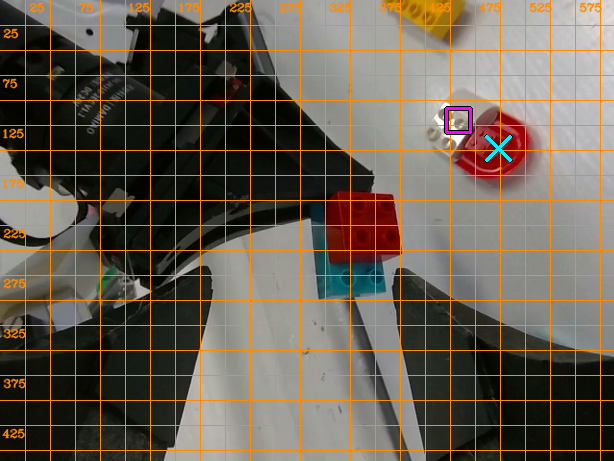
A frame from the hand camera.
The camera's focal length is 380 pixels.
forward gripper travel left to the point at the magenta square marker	160 millimetres
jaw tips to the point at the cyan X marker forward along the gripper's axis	135 millimetres
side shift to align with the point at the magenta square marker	Right: 111 millimetres
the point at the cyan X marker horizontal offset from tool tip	Right: 136 millimetres
